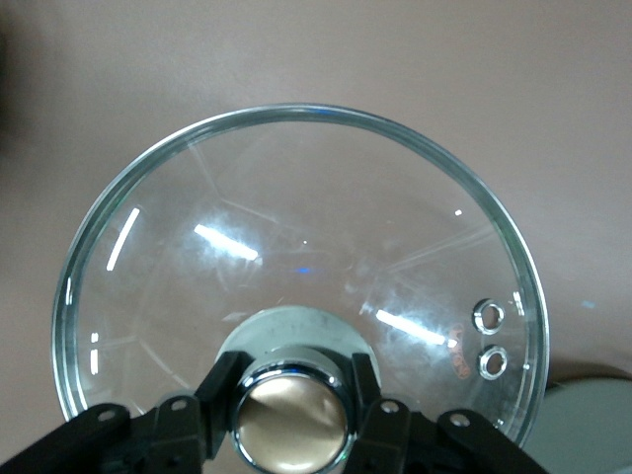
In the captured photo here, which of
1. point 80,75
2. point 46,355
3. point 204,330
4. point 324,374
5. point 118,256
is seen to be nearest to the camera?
point 324,374

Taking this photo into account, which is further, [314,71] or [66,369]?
[314,71]

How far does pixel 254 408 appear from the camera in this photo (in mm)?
127

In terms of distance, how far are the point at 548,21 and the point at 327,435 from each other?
0.43 meters

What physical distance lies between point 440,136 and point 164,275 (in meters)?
0.30

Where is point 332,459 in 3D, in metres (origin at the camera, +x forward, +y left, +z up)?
(0.130, -0.005, -0.075)

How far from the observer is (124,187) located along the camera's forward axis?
0.17 metres

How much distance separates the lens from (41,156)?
0.43m

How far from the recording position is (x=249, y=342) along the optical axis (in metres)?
0.15

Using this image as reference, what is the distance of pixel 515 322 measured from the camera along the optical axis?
18.1cm

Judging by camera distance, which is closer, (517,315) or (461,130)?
(517,315)

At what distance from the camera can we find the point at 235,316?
223mm

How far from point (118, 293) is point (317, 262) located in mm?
112

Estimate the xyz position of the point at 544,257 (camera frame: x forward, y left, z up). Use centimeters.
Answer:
(40.3, -23.9, -1.7)

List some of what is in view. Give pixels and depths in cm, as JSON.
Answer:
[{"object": "copper knob", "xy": [292, 421], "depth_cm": 12.8}]

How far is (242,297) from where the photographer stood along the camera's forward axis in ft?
0.73

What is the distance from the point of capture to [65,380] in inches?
7.23

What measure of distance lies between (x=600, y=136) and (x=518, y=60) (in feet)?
0.37
